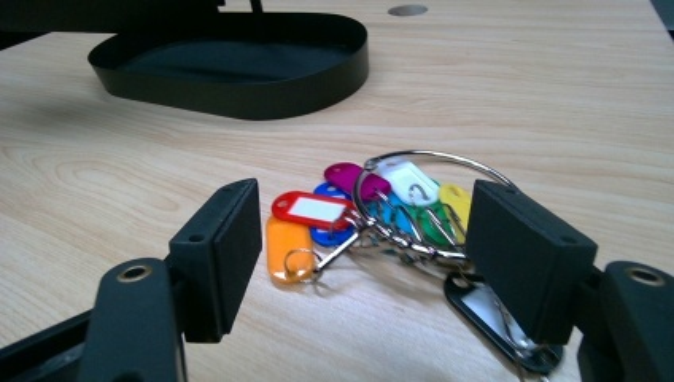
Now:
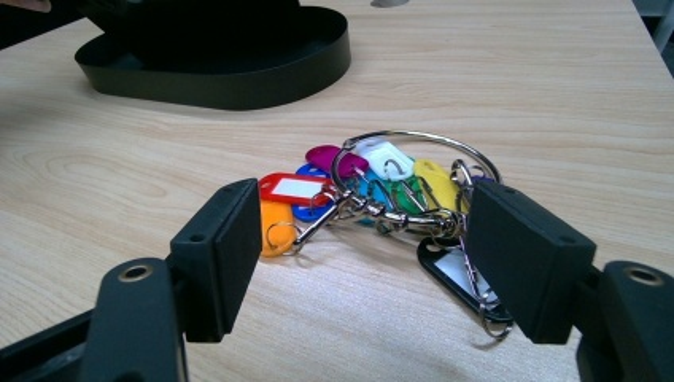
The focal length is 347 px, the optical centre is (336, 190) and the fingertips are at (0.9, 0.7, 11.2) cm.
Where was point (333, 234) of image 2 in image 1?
[353, 262]
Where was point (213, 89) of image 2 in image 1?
[229, 98]
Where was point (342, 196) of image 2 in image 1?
[366, 224]
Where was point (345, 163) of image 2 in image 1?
[367, 185]
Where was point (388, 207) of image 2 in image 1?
[415, 238]
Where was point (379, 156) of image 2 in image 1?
[400, 178]
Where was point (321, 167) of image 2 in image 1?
[342, 188]
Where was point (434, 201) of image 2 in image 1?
[463, 232]
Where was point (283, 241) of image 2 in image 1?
[302, 267]
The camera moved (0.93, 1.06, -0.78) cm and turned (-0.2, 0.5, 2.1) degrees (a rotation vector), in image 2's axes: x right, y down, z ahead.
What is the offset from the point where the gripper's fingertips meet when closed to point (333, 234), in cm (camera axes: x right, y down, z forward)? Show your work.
Same point in image 1: (353, 262)
Lens distortion: small
Corrected for the turn = (353, 262) rotated by (0.2, -0.5, -2.1) degrees = (353, 260)
Shift in y = 260 − 234 = 26 px
Pixels from centre = 260 − 190 = 70 px
Depth = (focal length × move down − pixels from centre × move ahead) / shift = (347 × 1.06 − 70 × (-0.78)) / 26 = (367.82 − (-54.6)) / 26 = 422.42 / 26 = 16.2 cm
Right of the camera = (x − centre x) × depth / focal length = (333 − 336) × 16.2 / 347 = -0.1 cm
Down from the camera = (y − centre y) × depth / focal length = (234 − 190) × 16.2 / 347 = 2.1 cm
From the fingertips = (right, down, depth) − fingertips = (-0.1, 2.1, 16.2) − (0.9, 0.7, 11.2) = (-1.0, 1.4, 5.0) cm
Between the fingers? no
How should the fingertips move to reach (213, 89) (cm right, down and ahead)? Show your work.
Same point in image 1: (229, 98)
Lens distortion: small
Corrected for the turn = (229, 98) rotated by (0.2, -0.5, -2.1) degrees = (222, 100)
Shift in y = 100 − 89 = 11 px
Pixels from centre = 100 − 190 = -90 px
Depth = (focal length × move down − pixels from centre × move ahead) / shift = (347 × 1.06 − (-90) × (-0.78)) / 11 = (367.82 − 70.2) / 11 = 297.62 / 11 = 27.1 cm
Right of the camera = (x − centre x) × depth / focal length = (213 − 336) × 27.1 / 347 = -9.6 cm
Down from the camera = (y − centre y) × depth / focal length = (89 − 190) × 27.1 / 347 = -7.9 cm
From the fingertips = (right, down, depth) − fingertips = (-9.6, -7.9, 27.1) − (0.9, 0.7, 11.2) = (-10.5, -8.6, 15.9) cm
Between the fingers? no
